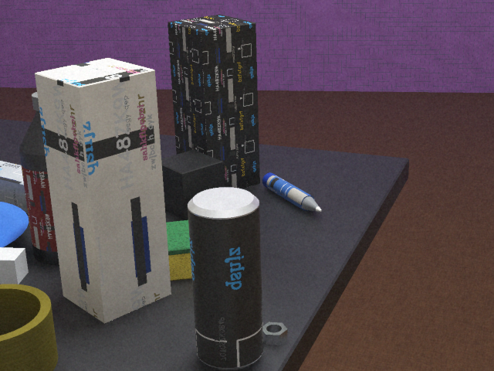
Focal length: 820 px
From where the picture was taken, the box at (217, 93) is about 0.92 metres away.
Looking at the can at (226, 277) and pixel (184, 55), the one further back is pixel (184, 55).
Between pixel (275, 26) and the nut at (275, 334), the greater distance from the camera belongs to pixel (275, 26).
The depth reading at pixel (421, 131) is 3.41 metres.
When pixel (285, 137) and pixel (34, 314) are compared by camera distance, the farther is pixel (285, 137).
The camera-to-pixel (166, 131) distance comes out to 3.53 metres.
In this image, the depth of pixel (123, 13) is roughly 4.07 metres.
